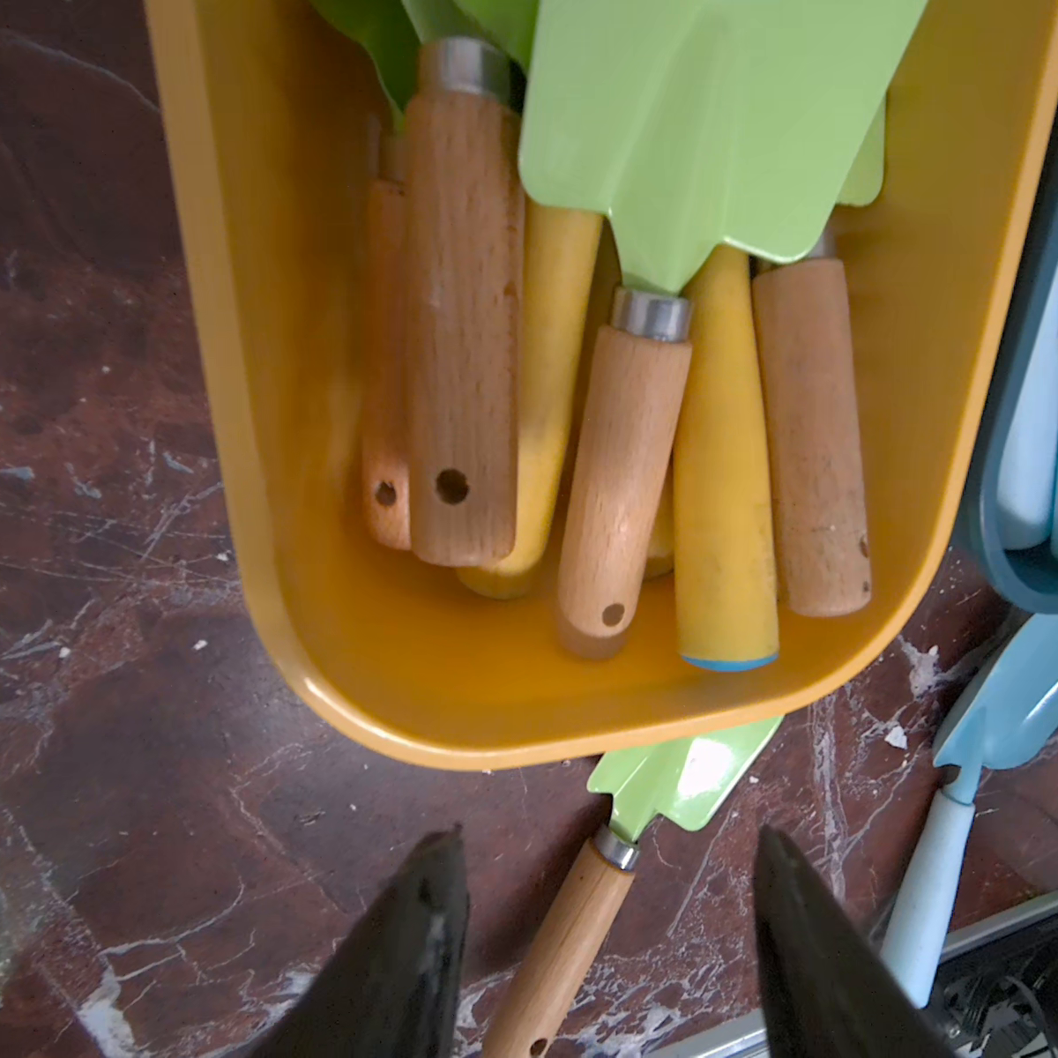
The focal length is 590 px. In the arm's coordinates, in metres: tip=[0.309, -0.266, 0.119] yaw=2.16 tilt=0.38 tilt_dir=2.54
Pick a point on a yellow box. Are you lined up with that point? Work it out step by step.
Yellow box: pixel (442, 674)
Spot straight below the gripper: (514, 646)
Gap right in the picture ≈ -0.019 m
Gap up in the picture ≈ 0.001 m
Picture right, in the arm's axes = (cos(yaw), sin(yaw)) = (cos(2.16), sin(2.16)) = (-0.556, 0.831)
Picture up, in the arm's axes = (-sin(yaw), cos(yaw)) = (-0.831, -0.556)
Move = gap right × picture right + gap up × picture up = -0.019 × (-0.556, 0.831) + 0.001 × (-0.831, -0.556) = (0.010, -0.016) m
Target = tip + move = (0.309, -0.266) + (0.010, -0.016) = (0.319, -0.282) m
Length of the move = √(0.010² + (-0.016)²) = 0.019 m
Lined up (within 0.02 m)? 0.019 < 0.02, so yes
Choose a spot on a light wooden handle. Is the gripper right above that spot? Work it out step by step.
Light wooden handle: pixel (800, 295)
Spot straight below the gripper: (514, 646)
Gap right in the picture ≈ 0.069 m
Gap up in the picture ≈ 0.080 m
Picture right, in the arm's axes = (cos(yaw), sin(yaw)) = (cos(2.16), sin(2.16)) = (-0.556, 0.831)
Picture up, in the arm's axes = (-sin(yaw), cos(yaw)) = (-0.831, -0.556)
Move = gap right × picture right + gap up × picture up = 0.069 × (-0.556, 0.831) + 0.080 × (-0.831, -0.556) = (-0.105, 0.013) m
Target = tip + move = (0.309, -0.266) + (-0.105, 0.013) = (0.204, -0.253) m
Length of the move = √((-0.105)² + 0.013²) = 0.106 m
Lined up (within 0.02 m)? 0.106 ≥ 0.02, so no
